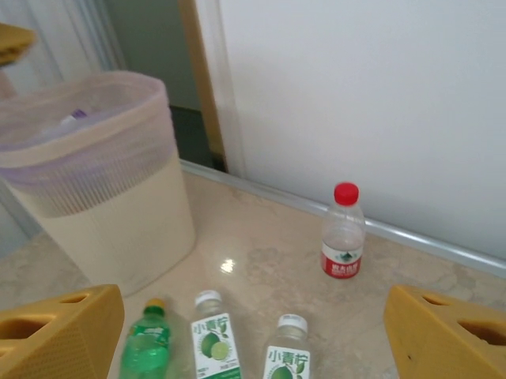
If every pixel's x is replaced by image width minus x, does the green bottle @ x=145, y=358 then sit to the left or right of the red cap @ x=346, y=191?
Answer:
right
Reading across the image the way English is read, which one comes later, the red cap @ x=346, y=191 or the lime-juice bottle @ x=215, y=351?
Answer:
the red cap
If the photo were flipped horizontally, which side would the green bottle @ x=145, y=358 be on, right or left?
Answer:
right
